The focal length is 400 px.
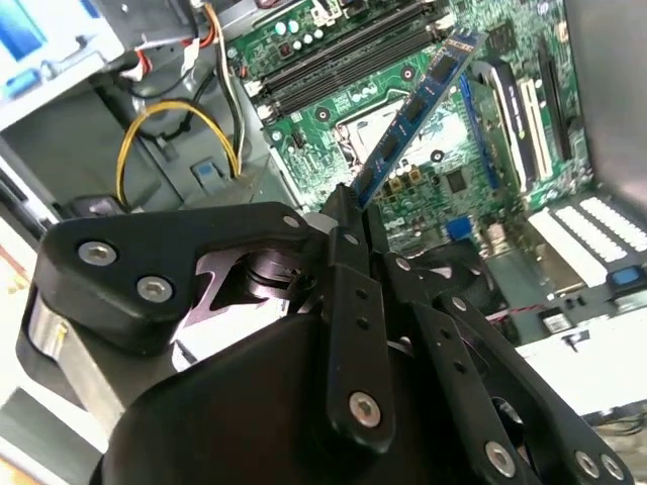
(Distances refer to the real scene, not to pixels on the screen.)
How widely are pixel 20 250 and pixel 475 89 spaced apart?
0.31 m

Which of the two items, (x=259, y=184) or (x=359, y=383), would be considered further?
(x=259, y=184)

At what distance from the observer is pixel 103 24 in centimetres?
17.3

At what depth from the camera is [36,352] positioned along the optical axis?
8.0 centimetres

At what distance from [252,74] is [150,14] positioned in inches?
4.49

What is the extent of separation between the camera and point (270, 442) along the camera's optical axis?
0.06 metres

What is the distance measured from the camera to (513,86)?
25.4cm

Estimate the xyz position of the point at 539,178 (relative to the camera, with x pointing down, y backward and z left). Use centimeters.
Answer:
(-5.4, -34.9, -19.1)

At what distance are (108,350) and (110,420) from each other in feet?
0.04

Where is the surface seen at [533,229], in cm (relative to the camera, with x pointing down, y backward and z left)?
(-0.8, -31.5, -16.7)

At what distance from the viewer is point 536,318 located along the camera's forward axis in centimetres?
26.3

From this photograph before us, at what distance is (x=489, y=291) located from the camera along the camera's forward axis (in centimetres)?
27.5

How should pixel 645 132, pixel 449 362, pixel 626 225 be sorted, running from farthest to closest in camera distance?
pixel 626 225 > pixel 645 132 > pixel 449 362

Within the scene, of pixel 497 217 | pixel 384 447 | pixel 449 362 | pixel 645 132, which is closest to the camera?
pixel 384 447

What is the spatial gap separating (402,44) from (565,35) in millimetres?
121

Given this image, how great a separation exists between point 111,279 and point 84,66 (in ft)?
0.52

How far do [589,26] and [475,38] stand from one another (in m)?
0.21

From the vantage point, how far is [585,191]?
36.1 centimetres

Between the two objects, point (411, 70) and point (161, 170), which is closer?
point (411, 70)

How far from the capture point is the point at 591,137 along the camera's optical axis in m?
0.33

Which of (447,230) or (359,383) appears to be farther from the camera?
(447,230)

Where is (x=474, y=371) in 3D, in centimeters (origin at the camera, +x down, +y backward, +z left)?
(2.8, -8.5, -3.3)

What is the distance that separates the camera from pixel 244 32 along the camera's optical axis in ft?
1.01
